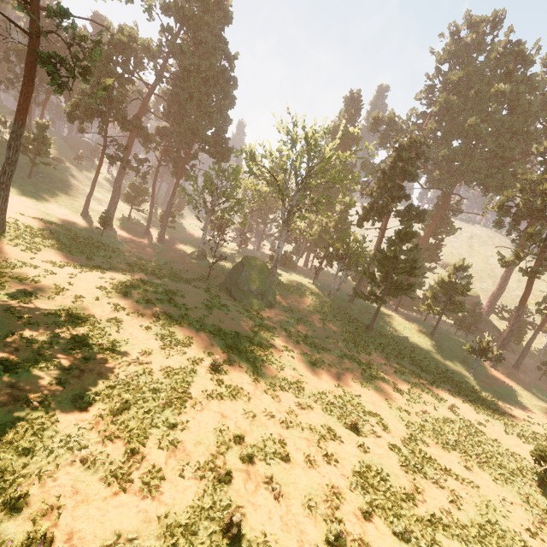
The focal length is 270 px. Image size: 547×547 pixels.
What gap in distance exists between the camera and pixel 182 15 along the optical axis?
1362 inches

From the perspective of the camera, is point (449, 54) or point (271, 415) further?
point (449, 54)

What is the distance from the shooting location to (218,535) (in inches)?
324

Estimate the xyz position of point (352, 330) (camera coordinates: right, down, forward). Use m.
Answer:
(9.92, 7.13, 34.31)

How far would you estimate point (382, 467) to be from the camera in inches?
546

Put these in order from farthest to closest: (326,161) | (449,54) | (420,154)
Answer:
(449,54) > (420,154) > (326,161)

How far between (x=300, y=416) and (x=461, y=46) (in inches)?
2660

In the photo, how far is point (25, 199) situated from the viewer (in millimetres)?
33469

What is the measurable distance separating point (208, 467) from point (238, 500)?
61.0 inches

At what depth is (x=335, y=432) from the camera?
15.2 meters

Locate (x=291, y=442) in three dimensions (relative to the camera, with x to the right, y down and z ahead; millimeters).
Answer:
(843, 8125, 13164)

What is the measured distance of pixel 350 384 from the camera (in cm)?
2194

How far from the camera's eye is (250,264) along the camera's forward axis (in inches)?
1390

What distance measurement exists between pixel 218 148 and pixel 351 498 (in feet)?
141

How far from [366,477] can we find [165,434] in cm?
933

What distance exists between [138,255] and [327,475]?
109 feet

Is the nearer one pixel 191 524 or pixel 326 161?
pixel 191 524

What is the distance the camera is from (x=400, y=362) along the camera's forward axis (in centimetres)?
3050

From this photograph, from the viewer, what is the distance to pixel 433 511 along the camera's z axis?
12109 mm

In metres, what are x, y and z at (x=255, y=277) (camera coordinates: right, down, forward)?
(-2.28, 0.48, 33.97)

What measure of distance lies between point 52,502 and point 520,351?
68.7m

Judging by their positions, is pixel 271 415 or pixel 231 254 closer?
pixel 271 415

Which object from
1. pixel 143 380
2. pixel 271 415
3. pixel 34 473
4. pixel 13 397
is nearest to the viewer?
pixel 34 473
